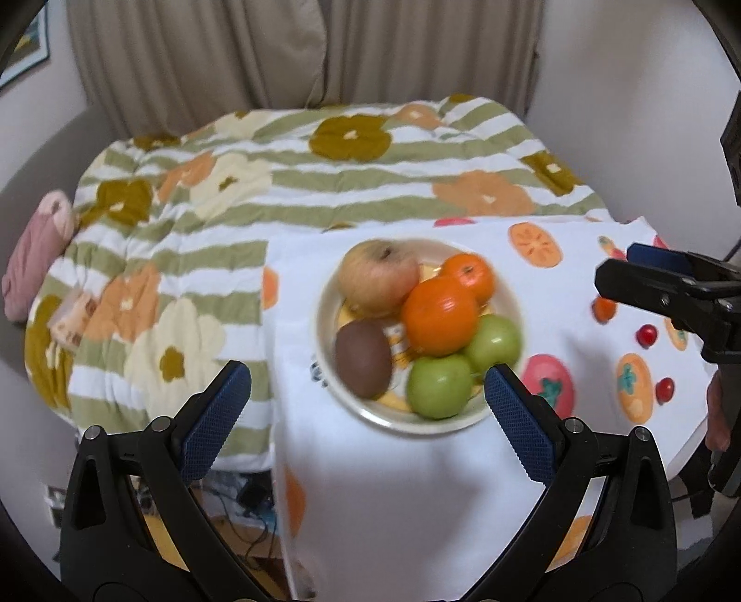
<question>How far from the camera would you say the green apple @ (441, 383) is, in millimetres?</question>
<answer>194 millimetres.</answer>
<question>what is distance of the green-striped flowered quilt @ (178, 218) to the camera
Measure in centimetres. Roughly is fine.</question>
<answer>64 centimetres.</answer>
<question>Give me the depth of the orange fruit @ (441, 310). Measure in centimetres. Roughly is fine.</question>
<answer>20 centimetres.</answer>
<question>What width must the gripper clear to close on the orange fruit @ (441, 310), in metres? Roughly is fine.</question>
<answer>0.06 metres.</answer>
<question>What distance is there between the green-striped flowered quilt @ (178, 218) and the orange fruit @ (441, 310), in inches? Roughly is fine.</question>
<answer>29 inches.</answer>
